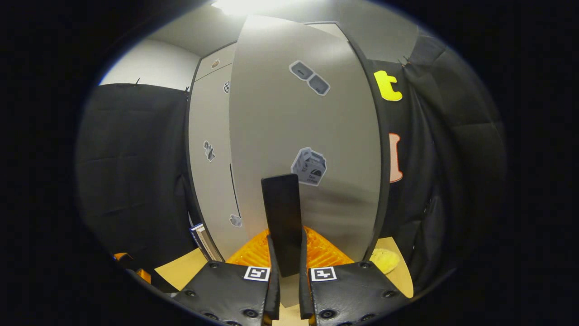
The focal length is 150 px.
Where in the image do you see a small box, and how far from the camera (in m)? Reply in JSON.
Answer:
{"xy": [308, 165], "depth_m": 0.151}

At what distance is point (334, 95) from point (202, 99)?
19.6cm

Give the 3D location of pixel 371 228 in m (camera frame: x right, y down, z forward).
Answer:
(0.107, 0.093, 0.154)

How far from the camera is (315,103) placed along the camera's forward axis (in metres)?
0.140

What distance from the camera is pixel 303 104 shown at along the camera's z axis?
5.55 inches

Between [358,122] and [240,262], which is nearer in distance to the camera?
[240,262]

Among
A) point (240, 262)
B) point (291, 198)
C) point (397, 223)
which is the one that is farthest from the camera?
point (397, 223)

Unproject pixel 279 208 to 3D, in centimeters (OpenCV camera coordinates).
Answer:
(-1.0, 4.3, 12.6)

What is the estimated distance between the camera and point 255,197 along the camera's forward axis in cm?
15.3

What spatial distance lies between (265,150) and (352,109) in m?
0.107

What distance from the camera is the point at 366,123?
0.137m

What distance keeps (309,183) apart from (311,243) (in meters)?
0.072

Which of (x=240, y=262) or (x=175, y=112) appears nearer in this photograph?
(x=240, y=262)

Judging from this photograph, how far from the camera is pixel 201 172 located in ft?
0.626

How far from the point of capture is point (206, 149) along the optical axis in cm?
18.1

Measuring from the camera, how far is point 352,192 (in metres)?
0.155

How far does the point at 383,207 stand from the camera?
5.84 inches

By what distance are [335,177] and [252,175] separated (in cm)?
9.1
